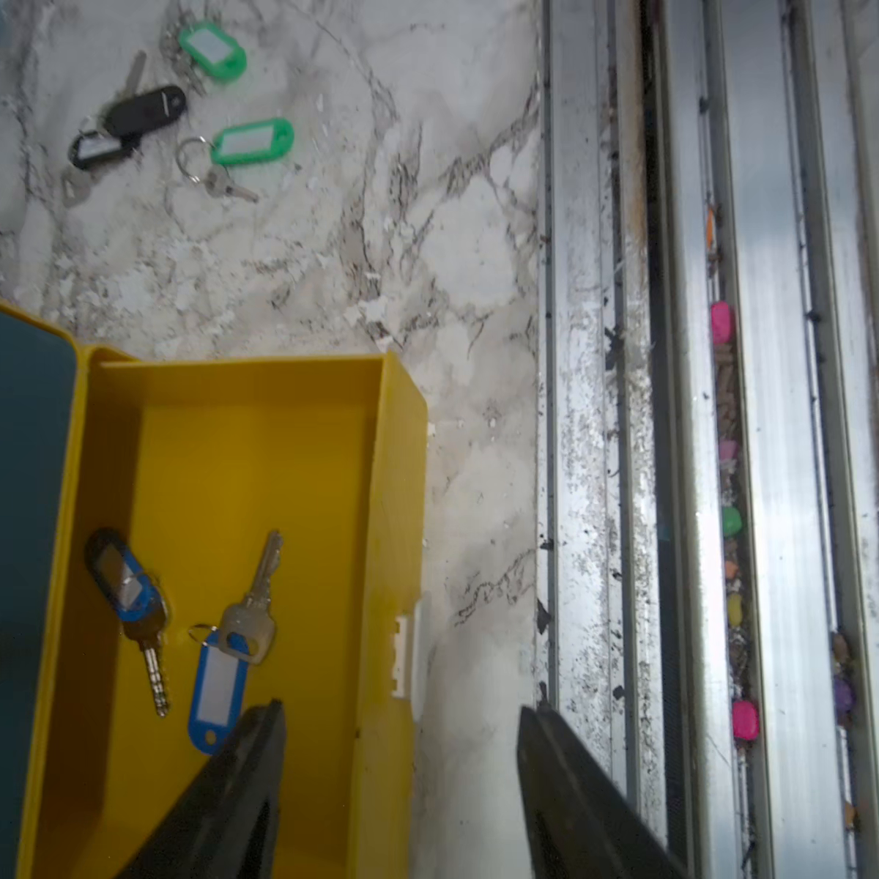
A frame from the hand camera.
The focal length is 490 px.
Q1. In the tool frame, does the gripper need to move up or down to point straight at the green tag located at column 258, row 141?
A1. You'd move up.

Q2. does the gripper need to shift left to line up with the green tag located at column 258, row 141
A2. yes

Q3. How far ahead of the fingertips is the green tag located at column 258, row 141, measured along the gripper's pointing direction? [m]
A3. Roughly 0.230 m.

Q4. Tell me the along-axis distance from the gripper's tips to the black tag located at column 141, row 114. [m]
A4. Roughly 0.259 m ahead of the tips.

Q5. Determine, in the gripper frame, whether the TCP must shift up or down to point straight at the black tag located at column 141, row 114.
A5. You'd move up.

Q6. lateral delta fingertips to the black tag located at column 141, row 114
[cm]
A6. It's 14.0 cm to the left.

